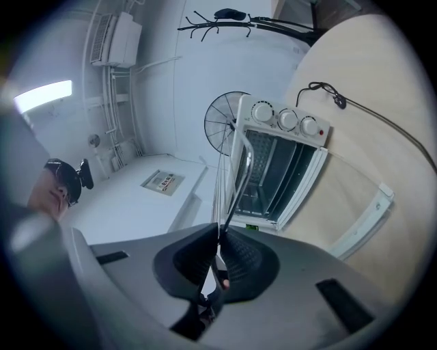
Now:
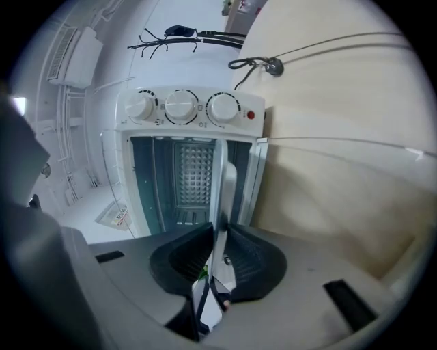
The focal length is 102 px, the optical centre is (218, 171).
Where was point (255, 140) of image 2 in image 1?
[319, 147]
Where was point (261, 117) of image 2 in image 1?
[326, 134]
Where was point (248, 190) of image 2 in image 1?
[307, 177]
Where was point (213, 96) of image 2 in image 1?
[305, 118]
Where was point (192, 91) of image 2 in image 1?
[294, 111]
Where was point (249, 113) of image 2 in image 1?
[321, 131]
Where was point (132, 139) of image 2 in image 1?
[246, 131]
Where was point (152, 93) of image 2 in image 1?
[270, 106]
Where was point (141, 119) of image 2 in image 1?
[262, 121]
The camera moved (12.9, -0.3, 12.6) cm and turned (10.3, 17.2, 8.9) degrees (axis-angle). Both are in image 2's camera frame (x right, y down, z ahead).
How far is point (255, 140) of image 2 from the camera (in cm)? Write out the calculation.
Same point in image 1: (319, 147)
Lens distortion: too large to triangulate
Depth ≈ 16.8 cm
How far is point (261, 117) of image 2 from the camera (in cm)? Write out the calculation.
Same point in image 1: (326, 134)
Lens distortion: too large to triangulate
Depth ≈ 15.1 cm
